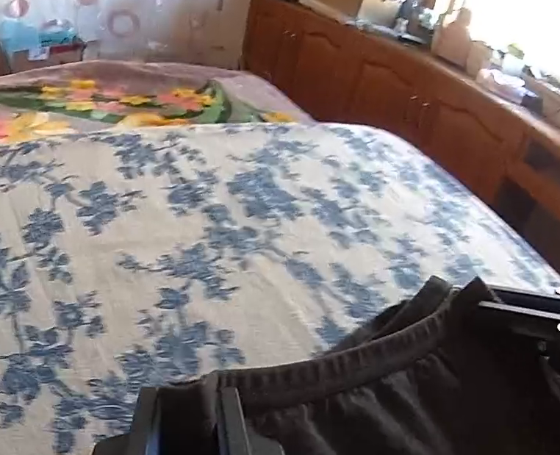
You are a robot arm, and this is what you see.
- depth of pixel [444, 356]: 7 inches
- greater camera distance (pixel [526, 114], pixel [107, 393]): Pixel [526, 114]
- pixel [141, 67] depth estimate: 49 inches
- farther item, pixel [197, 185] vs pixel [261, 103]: Pixel [261, 103]
